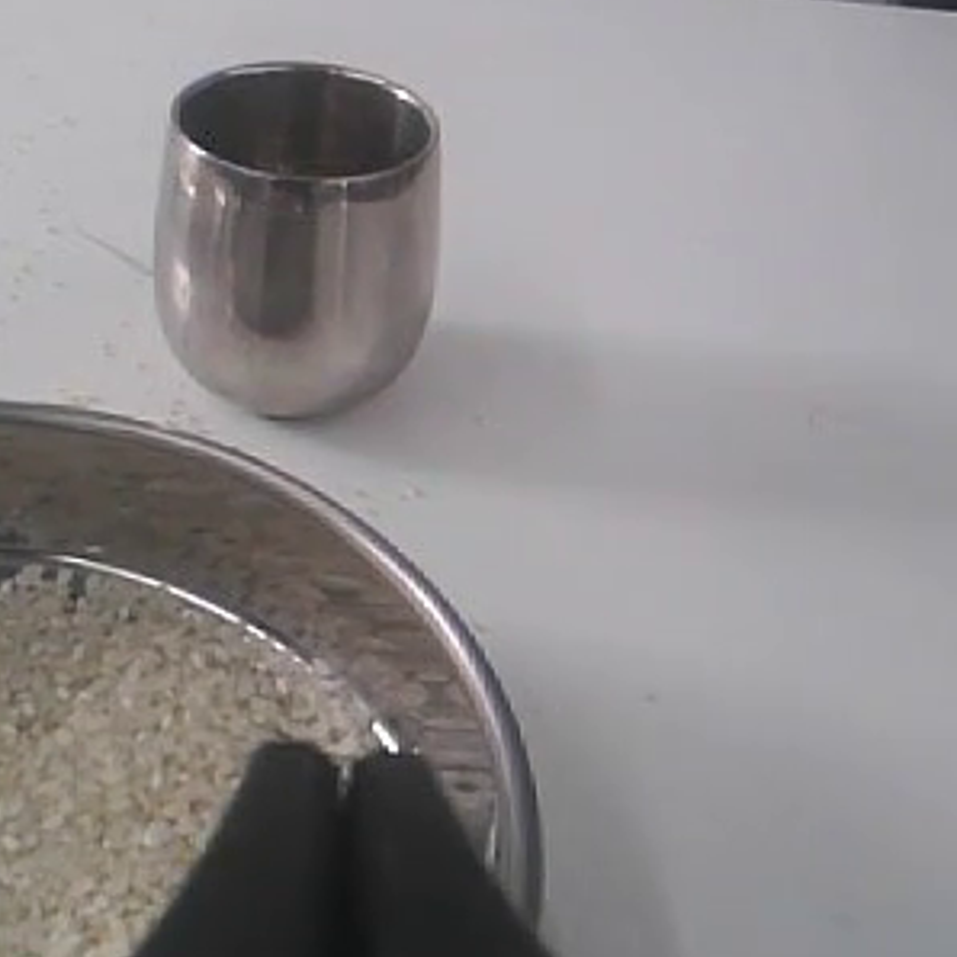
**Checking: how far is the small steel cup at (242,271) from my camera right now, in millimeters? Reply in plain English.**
The small steel cup at (242,271) appears at a camera distance of 389 mm.

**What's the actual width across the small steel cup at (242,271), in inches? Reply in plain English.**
For the small steel cup at (242,271), the width is 2.8 in.

